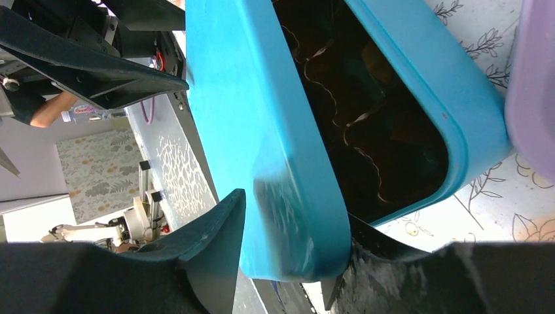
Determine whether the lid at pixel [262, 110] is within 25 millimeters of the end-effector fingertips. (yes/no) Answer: No
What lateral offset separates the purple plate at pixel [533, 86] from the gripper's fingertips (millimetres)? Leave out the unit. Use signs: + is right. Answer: 105
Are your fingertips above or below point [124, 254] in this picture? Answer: Above
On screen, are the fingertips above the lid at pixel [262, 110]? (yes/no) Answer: No
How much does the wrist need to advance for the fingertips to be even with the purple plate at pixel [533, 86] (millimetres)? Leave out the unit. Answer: 16
